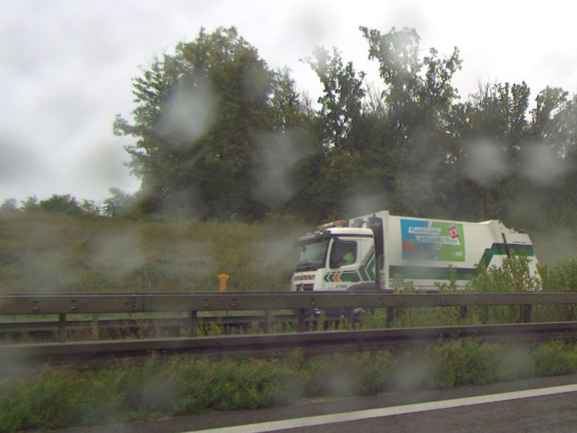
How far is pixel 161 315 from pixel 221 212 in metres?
39.2

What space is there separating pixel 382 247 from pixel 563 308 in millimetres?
8513

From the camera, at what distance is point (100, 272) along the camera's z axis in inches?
1180

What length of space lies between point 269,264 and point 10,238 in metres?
13.1

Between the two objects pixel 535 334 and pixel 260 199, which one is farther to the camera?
pixel 260 199

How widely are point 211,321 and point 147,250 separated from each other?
25.0m

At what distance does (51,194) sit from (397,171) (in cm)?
3052

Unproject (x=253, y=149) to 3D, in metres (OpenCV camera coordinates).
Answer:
(-3.03, -5.94, 55.15)

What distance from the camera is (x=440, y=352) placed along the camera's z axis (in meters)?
7.43

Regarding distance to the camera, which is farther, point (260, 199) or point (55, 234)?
point (260, 199)

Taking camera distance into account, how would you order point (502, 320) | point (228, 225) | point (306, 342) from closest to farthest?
1. point (306, 342)
2. point (502, 320)
3. point (228, 225)

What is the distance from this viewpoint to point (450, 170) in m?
68.5

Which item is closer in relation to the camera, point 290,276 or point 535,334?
point 535,334

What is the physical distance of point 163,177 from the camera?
4878cm

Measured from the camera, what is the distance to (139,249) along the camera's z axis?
104ft

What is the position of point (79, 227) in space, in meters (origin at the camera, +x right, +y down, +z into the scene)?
(-11.55, 0.67, 35.04)

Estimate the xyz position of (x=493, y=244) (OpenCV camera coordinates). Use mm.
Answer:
(7132, 911, 19211)

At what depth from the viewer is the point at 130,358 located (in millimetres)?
6348

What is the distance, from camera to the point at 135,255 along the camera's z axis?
1274 inches

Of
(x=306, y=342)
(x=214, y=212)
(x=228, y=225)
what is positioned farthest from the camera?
(x=214, y=212)

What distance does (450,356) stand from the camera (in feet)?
24.6

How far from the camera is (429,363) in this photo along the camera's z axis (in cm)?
727

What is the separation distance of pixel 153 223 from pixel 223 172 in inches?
462
